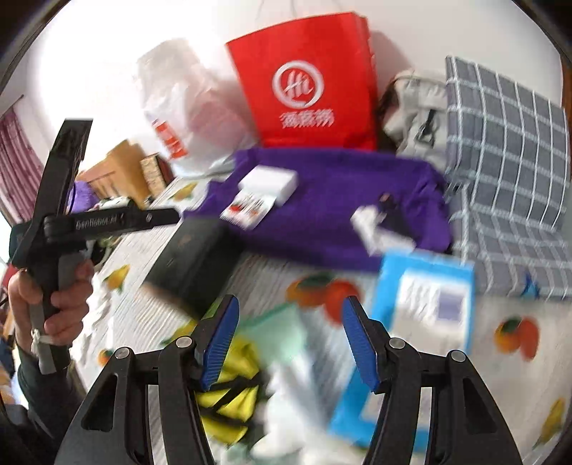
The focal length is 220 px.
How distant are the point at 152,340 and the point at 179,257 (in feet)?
0.42

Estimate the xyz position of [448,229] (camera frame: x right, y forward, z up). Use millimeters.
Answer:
(178, 202, 15)

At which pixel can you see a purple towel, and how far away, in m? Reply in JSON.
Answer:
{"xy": [340, 200], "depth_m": 0.309}

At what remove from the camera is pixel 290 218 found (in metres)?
0.31

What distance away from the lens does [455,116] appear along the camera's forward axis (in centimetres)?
18.3

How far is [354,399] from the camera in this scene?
11.4 centimetres

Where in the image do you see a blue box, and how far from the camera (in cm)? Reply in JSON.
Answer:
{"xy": [425, 300], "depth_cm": 14.0}

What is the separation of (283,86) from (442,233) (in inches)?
12.74

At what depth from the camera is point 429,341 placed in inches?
4.77

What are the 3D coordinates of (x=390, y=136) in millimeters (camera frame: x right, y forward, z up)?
(170, 316, 183)

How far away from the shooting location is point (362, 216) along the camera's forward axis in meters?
0.25

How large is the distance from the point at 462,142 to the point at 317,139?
24.3 centimetres

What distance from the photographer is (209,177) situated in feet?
1.50

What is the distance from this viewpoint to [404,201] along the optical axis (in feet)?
0.91

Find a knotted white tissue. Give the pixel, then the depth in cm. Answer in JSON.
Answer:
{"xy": [372, 228], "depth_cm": 23.1}

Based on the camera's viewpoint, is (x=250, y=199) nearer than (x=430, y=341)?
No

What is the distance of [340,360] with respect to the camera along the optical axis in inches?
7.16

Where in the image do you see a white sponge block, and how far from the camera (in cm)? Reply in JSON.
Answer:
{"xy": [268, 180], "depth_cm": 33.0}

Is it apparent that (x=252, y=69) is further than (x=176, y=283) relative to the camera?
Yes

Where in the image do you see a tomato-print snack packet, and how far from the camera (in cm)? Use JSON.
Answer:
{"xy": [247, 207], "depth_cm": 32.1}

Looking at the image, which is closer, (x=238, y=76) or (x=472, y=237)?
(x=472, y=237)

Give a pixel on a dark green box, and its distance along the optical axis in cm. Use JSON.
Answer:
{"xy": [193, 257], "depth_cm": 22.3}

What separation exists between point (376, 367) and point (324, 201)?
27.2 cm
